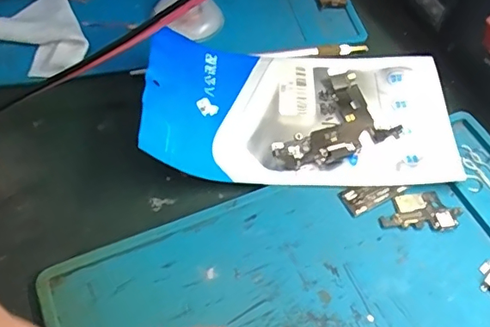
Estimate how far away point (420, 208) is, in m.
0.260
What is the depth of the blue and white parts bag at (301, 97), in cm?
27.8
